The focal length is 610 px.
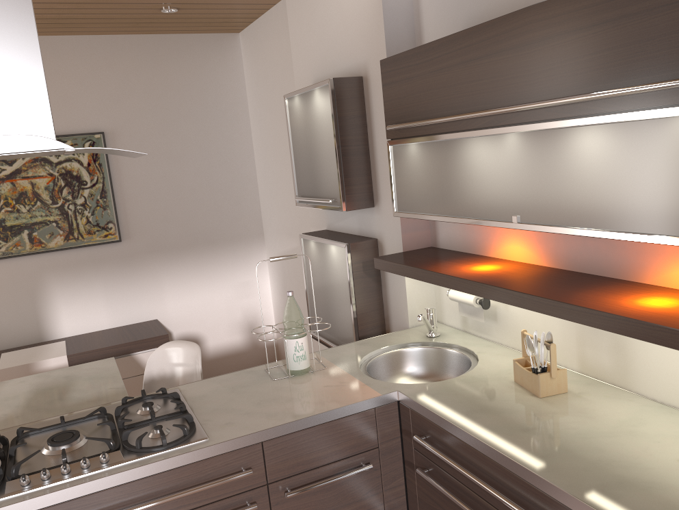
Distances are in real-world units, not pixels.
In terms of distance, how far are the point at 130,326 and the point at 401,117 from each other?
10.00 ft

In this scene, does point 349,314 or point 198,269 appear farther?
point 198,269

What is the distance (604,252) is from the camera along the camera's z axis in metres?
1.88

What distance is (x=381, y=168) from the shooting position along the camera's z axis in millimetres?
2747

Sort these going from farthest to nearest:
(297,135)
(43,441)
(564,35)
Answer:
(297,135)
(43,441)
(564,35)

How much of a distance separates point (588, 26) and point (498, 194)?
1.77 ft

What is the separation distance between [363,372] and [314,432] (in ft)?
1.39

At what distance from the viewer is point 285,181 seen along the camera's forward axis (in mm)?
4310

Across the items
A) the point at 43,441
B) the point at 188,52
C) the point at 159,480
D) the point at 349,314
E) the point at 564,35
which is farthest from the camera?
the point at 188,52

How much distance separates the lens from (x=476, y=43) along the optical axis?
1.79 m

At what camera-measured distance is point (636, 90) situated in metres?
1.30

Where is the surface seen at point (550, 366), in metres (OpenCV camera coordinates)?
(0.69, 0.36, 1.99)

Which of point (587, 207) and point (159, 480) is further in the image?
point (159, 480)

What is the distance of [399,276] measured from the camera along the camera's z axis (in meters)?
2.75

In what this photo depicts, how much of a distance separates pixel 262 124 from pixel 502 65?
308cm

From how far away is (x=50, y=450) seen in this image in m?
1.84

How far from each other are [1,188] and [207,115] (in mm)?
1528

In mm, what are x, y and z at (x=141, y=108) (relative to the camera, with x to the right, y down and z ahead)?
(-1454, -1077, 4451)

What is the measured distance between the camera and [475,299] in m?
2.38

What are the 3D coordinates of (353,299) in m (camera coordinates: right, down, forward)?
(0.07, 0.21, 2.87)

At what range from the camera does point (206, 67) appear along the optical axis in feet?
15.2

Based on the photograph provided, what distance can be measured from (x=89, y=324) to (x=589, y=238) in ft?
12.1

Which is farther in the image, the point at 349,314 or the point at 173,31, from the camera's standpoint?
the point at 173,31
